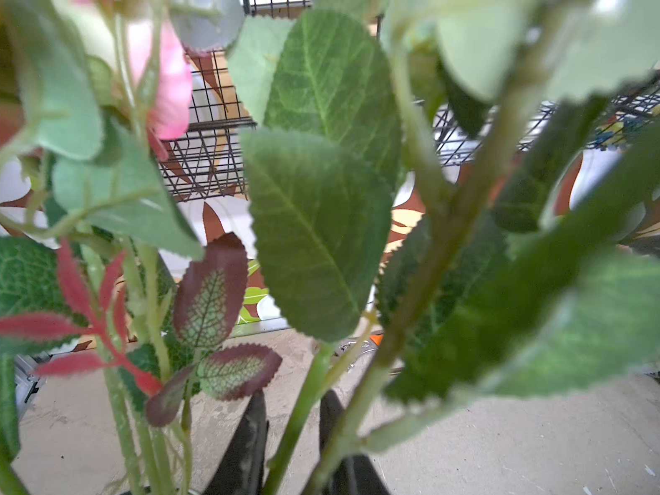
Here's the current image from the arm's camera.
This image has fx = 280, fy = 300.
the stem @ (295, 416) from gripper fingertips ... 1.1 centimetres
